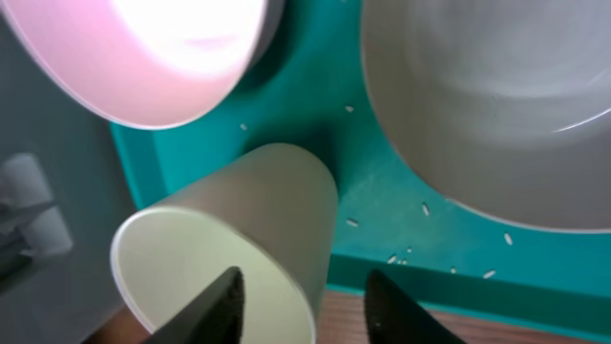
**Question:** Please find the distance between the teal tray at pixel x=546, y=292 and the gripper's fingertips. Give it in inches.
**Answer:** approximately 5.6 inches

